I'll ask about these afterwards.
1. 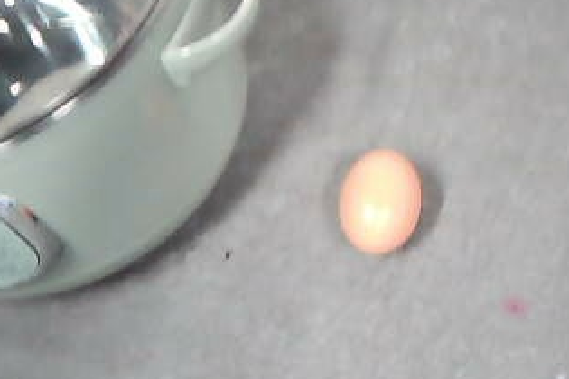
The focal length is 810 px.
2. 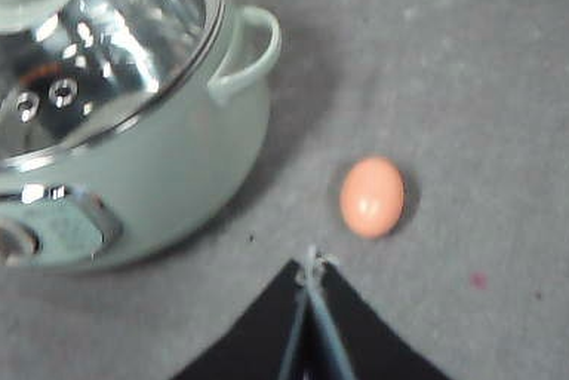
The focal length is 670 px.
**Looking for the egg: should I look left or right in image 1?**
right

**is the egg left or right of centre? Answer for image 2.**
right

